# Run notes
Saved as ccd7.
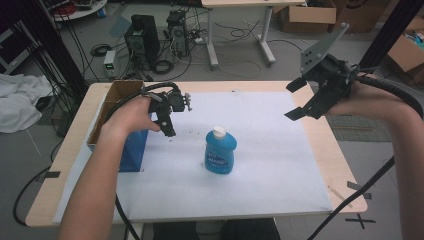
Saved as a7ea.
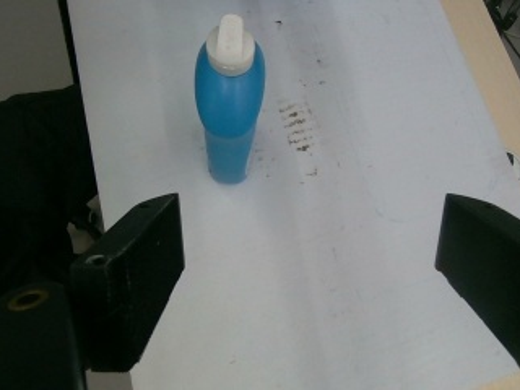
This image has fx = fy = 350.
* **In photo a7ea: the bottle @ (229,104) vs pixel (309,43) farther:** Pixel (309,43).
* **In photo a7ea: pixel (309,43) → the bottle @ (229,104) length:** 0.263 m.
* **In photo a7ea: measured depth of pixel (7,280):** 0.481 m.
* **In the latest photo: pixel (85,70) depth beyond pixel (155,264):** 0.348 m.
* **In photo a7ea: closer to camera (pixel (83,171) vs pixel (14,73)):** Pixel (83,171).
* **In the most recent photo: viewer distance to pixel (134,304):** 0.073 m.
